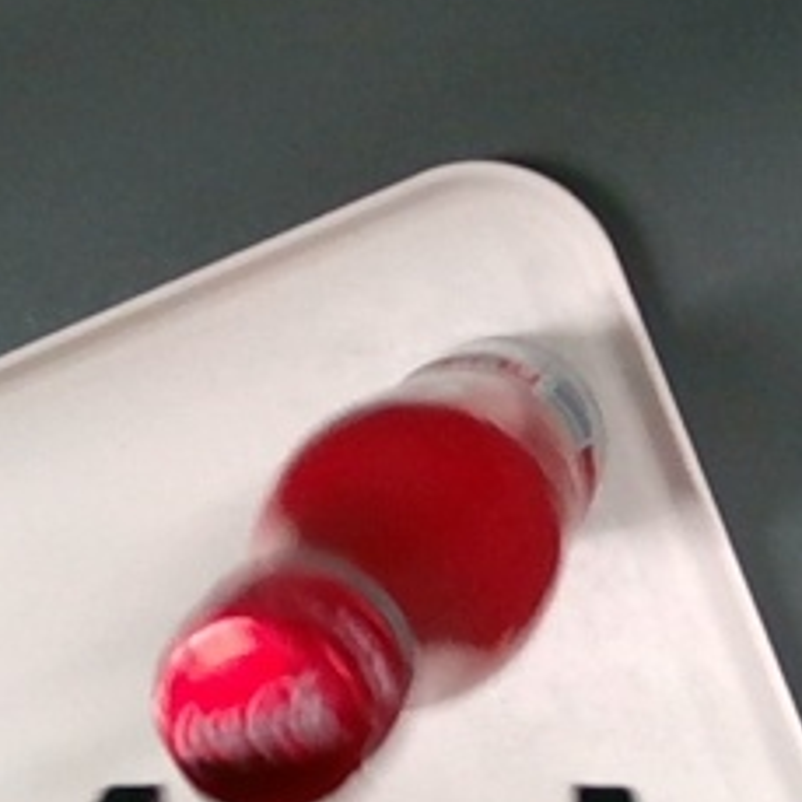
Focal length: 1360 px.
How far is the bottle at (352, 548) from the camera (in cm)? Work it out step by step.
True size ~ 4.6 cm
Edges: (281, 477), (479, 675)
Apparent size = sqrt((479 - 281)**2 + (675 - 477)**2) = 280 px
Distance from the camera = focal length * true size / apparent size = 1360 * 4.6 / 280 = 22.3 cm
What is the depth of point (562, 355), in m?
0.324
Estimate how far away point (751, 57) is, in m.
0.309
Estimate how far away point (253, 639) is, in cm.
16.8
